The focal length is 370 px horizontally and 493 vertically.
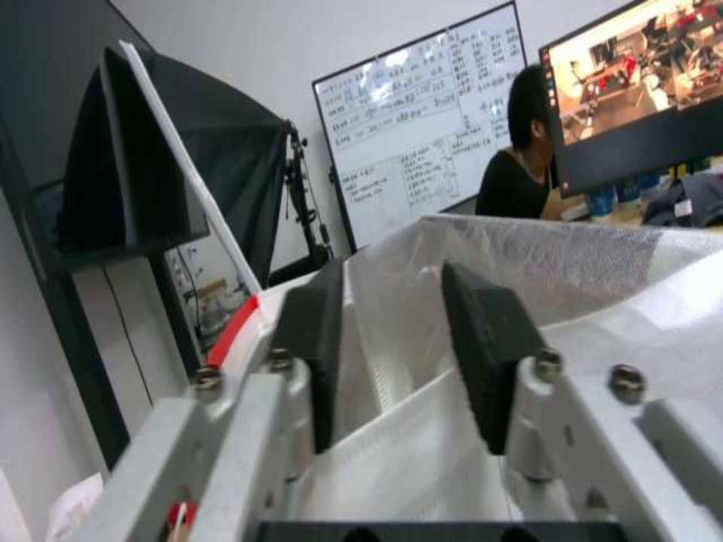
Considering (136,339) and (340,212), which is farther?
(340,212)

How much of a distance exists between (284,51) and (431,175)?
1.135m

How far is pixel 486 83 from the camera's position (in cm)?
243.3

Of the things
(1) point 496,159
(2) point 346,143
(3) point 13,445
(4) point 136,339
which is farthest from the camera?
(2) point 346,143

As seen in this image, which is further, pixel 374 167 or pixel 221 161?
pixel 374 167

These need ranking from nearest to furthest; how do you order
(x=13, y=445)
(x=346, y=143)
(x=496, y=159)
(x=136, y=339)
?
(x=13, y=445), (x=136, y=339), (x=496, y=159), (x=346, y=143)

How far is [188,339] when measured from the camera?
1218 mm

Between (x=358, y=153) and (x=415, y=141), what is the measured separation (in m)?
0.382

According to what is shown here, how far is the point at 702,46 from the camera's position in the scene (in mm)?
906

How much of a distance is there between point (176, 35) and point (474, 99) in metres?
1.940

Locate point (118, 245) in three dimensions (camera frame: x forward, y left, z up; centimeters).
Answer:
(82.7, 56.2, 4.5)

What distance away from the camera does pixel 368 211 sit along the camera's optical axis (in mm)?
2418

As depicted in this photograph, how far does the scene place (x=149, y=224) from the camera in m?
0.956

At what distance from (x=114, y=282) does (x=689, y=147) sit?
1542 millimetres

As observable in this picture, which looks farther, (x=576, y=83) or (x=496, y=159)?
(x=496, y=159)

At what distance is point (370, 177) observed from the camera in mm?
2396

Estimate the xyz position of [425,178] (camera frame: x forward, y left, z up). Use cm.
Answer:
(245.0, -42.0, 47.1)

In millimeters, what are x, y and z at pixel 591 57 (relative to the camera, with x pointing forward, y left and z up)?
(1028, -650, 458)

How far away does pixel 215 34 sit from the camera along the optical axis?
2.280 m

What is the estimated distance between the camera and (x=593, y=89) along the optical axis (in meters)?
1.038

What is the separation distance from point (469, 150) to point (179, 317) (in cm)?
198.0

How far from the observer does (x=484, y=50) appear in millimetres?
2409

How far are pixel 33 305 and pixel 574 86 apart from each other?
142.7 cm
